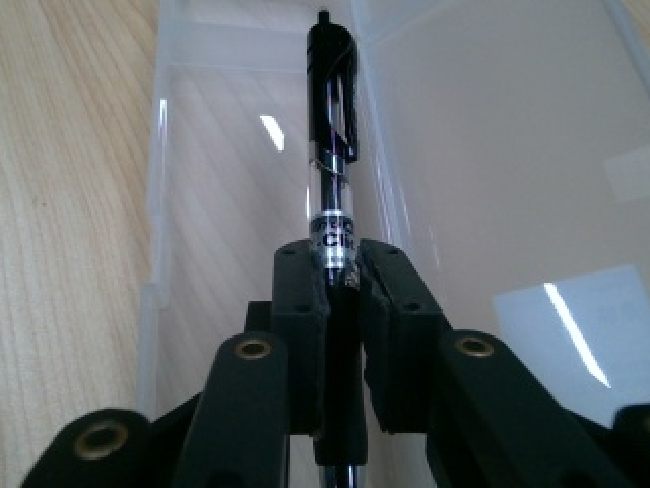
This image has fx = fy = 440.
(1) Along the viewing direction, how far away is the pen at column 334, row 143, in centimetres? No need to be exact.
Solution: 11 centimetres
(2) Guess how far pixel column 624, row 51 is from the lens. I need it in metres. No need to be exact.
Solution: 0.24 metres
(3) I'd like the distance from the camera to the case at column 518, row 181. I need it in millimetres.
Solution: 183 millimetres
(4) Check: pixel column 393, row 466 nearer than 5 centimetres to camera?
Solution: No
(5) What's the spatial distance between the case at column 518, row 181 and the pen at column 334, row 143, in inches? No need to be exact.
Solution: 4 inches
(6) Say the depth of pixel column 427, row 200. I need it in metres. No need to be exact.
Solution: 0.17 metres
